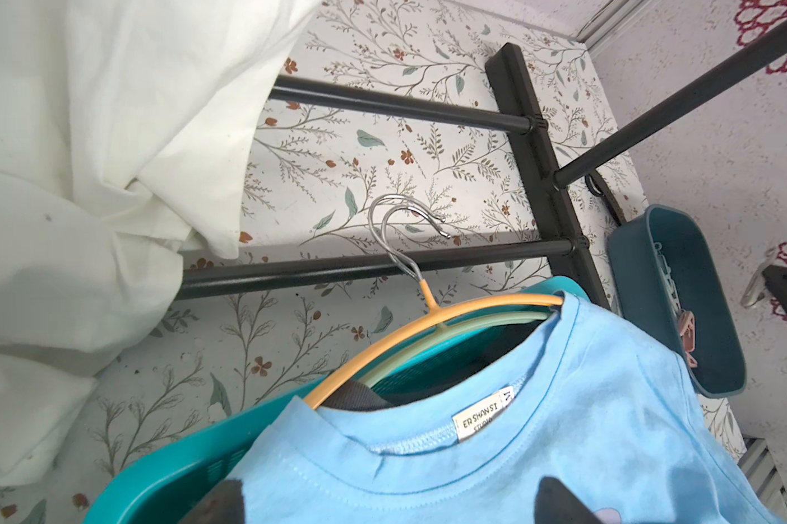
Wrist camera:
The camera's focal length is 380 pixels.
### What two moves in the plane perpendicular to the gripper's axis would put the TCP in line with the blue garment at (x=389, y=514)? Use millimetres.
4 millimeters to the left, then 78 millimeters down

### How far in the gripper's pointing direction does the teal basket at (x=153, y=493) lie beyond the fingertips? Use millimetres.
34 millimeters

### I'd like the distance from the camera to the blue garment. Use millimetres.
173 millimeters

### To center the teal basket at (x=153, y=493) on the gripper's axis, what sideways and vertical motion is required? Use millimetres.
95 millimeters to the left, then 46 millimeters down

